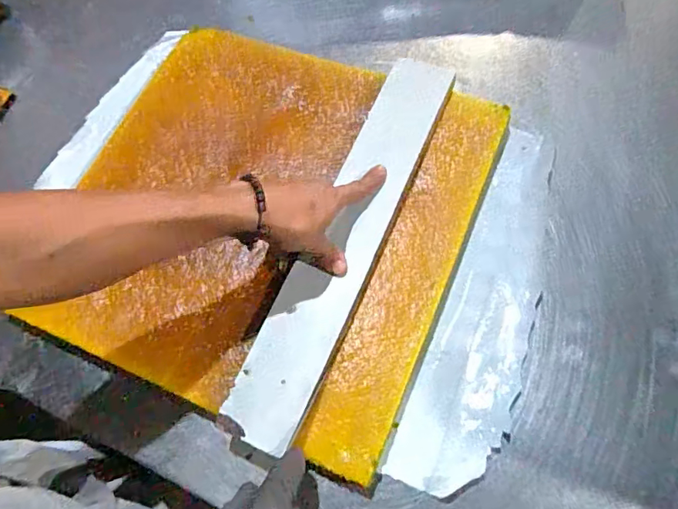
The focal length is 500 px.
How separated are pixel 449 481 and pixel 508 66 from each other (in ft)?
1.608

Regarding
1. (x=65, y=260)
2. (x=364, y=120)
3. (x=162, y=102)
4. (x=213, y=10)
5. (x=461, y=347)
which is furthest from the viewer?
(x=213, y=10)

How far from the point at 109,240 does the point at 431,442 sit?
33.5 cm

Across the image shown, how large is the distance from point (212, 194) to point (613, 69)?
1.855ft

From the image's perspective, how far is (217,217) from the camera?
0.390m

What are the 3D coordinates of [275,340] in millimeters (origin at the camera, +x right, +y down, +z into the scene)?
(-60, 82, 480)

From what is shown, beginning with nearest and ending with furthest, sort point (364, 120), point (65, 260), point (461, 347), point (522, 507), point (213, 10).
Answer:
point (65, 260), point (522, 507), point (461, 347), point (364, 120), point (213, 10)

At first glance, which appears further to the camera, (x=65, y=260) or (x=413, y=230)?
(x=413, y=230)

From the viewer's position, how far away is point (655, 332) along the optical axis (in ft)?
1.657

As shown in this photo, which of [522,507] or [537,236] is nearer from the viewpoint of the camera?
[522,507]

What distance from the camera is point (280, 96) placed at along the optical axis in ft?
2.058

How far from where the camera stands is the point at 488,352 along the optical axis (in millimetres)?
502

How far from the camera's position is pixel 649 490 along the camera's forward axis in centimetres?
45.2

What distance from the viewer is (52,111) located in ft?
2.967

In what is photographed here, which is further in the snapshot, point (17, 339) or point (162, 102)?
point (162, 102)

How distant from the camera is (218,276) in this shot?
0.528 metres

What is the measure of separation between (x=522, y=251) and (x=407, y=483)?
0.878ft

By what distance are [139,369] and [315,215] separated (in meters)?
0.241

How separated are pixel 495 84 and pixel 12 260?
54.8 centimetres

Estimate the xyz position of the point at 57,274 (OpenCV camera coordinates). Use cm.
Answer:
(-19.4, 1.4, 34.8)

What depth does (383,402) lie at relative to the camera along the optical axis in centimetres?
46.4

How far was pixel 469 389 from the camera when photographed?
1.601 ft

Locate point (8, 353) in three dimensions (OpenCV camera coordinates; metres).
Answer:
(-0.337, 0.101, 0.515)
